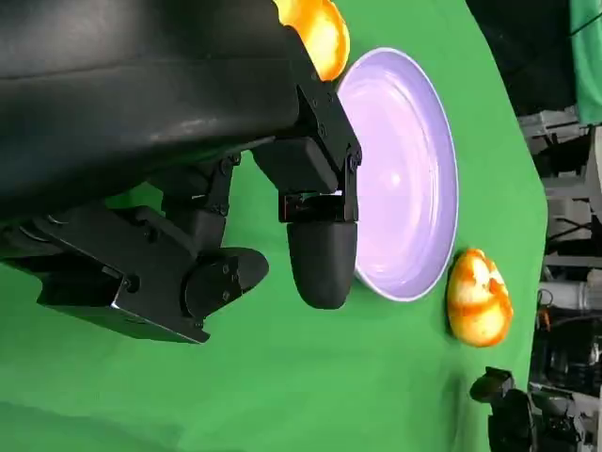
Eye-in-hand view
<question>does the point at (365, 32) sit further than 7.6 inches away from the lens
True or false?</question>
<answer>true</answer>
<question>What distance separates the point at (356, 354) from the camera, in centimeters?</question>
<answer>27.8 centimeters</answer>
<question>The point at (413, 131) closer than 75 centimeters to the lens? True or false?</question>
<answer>true</answer>
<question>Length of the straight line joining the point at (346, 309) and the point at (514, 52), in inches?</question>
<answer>33.2 inches</answer>
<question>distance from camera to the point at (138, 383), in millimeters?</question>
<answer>166 millimeters</answer>
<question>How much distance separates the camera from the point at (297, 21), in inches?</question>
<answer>7.6 inches</answer>
